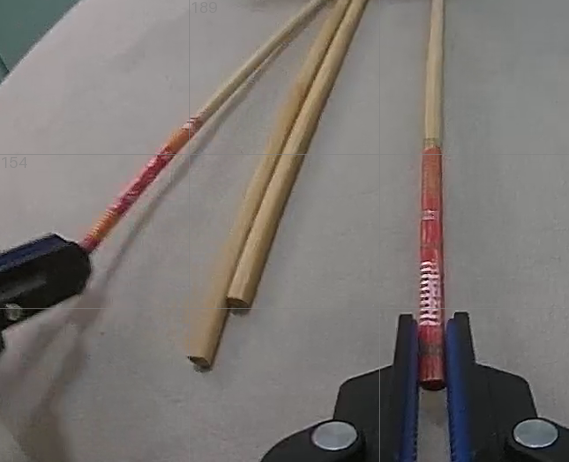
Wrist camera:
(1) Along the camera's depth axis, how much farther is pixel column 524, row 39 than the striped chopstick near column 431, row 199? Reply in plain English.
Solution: In this image, pixel column 524, row 39 is behind the striped chopstick near column 431, row 199 by roughly 4.4 centimetres.
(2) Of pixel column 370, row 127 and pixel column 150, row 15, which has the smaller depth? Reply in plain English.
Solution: Measured from the camera, the closer of pixel column 370, row 127 and pixel column 150, row 15 is pixel column 370, row 127.
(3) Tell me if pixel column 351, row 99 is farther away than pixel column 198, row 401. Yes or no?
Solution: yes
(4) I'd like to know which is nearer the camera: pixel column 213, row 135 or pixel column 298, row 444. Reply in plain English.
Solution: Of pixel column 213, row 135 and pixel column 298, row 444, the camera is closer to pixel column 298, row 444.
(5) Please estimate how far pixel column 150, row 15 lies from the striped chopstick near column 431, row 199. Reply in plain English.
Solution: A straight line from pixel column 150, row 15 to the striped chopstick near column 431, row 199 would be 27.4 centimetres long.
